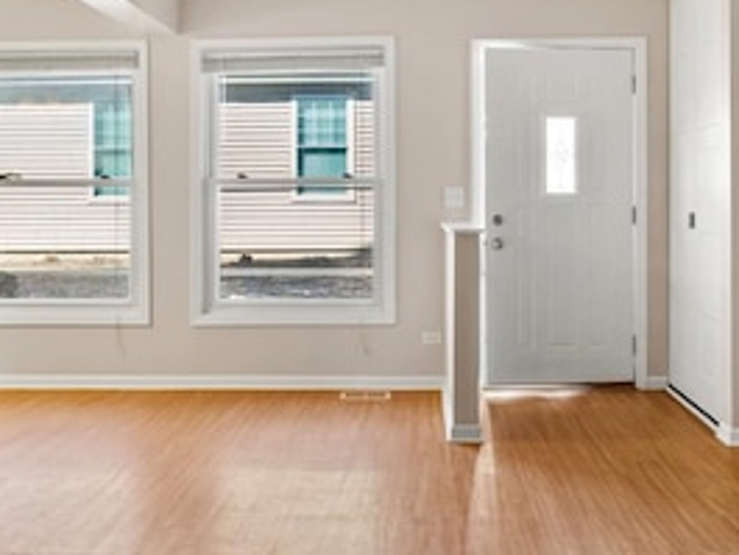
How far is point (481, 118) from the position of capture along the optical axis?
6.30 m

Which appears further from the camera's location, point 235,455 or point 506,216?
point 506,216

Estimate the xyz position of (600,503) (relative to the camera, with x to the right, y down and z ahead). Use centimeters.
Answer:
(92, 89, 399)

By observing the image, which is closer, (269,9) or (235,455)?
(235,455)

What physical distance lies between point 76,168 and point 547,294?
124 inches

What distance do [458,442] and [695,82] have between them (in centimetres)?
246

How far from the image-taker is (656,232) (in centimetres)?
628

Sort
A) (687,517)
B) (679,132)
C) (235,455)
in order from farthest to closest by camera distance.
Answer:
(679,132) > (235,455) > (687,517)

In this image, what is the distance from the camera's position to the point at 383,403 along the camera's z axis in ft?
19.5

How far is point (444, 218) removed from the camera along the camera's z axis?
6341 millimetres

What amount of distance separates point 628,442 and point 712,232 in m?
1.23

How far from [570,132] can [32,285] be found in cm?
363

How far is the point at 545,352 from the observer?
646cm

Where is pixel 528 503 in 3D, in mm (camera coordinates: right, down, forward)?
(631, 894, 3985)

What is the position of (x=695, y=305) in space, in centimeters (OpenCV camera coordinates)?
(186, 16, 571)

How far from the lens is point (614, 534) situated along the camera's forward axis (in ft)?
11.8

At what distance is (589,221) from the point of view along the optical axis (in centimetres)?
638

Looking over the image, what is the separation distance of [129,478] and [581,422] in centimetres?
246

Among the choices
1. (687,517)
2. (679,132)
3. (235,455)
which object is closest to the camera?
(687,517)

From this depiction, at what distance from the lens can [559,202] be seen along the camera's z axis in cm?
639

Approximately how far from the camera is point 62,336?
21.2 ft

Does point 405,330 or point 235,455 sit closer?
point 235,455

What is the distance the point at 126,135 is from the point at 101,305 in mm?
1112
